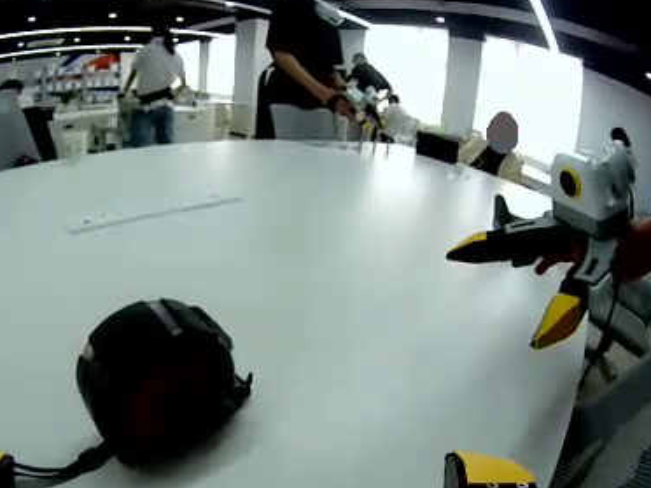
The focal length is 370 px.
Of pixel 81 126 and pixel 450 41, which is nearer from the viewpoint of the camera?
pixel 81 126

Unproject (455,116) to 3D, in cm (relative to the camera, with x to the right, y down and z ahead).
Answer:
(213.2, -202.1, 538.9)

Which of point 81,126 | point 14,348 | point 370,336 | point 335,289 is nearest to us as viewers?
point 14,348

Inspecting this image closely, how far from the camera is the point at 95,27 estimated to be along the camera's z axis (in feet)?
15.68

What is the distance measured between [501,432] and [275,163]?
2.954 ft

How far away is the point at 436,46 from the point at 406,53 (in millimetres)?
559

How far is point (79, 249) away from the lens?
0.39 meters

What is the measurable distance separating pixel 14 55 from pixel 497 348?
7341 mm

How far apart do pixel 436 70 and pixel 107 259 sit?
614.8 centimetres

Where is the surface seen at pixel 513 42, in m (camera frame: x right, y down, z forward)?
(2.999, -3.037, 4.468)

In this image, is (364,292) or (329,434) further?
(364,292)

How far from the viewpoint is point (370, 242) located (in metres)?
0.56

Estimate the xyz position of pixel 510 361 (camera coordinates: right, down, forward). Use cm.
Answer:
(19.7, 11.1, 33.5)

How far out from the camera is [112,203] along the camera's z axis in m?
0.55

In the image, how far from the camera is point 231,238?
0.49m

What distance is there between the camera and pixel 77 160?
0.81m

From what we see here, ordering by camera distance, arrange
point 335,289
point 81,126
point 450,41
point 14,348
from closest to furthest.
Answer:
1. point 14,348
2. point 335,289
3. point 81,126
4. point 450,41

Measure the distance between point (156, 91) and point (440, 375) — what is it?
9.753ft

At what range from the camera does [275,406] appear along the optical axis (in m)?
0.24

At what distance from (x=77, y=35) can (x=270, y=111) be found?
6049mm

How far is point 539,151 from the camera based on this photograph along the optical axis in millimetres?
4687

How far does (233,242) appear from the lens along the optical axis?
0.48 meters

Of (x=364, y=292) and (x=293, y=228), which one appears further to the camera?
(x=293, y=228)
